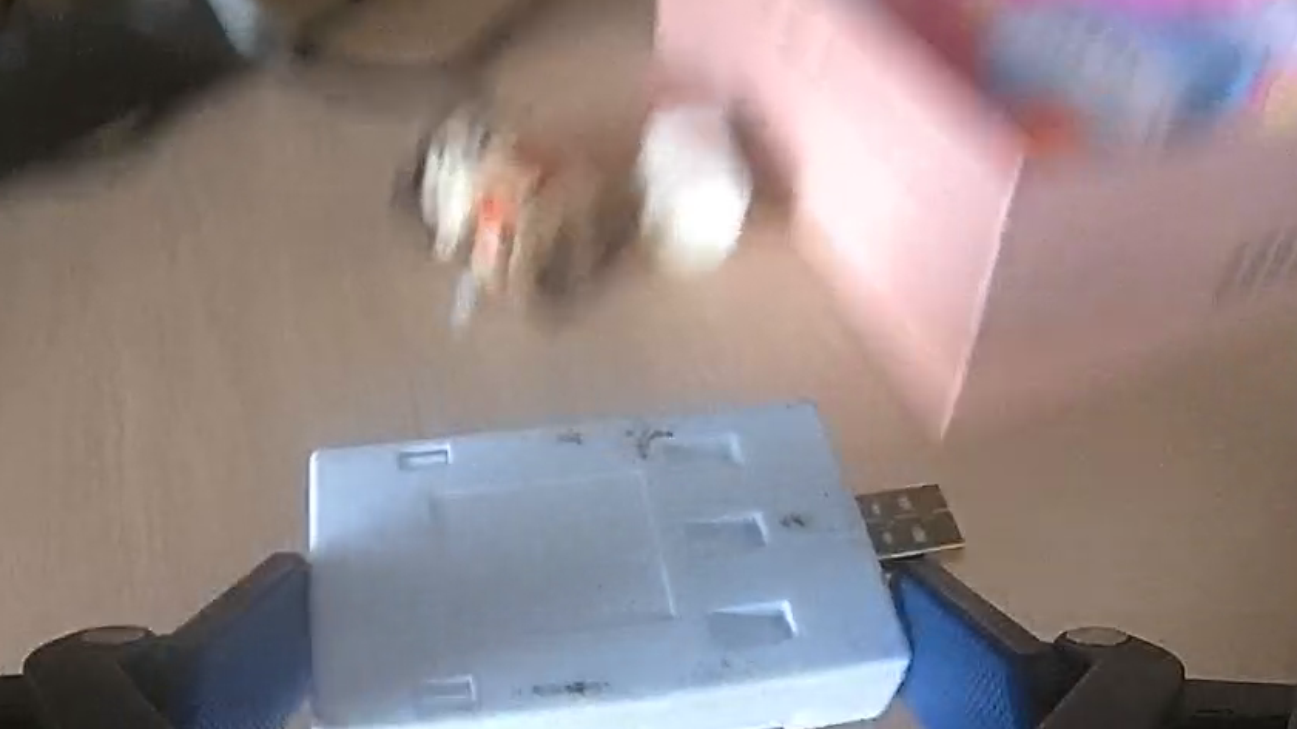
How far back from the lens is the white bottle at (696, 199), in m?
About 0.296 m.
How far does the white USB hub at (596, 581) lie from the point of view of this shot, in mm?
About 137 mm.
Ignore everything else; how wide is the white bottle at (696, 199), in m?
About 0.030 m.
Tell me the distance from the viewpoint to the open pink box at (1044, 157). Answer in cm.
About 21.7 cm.
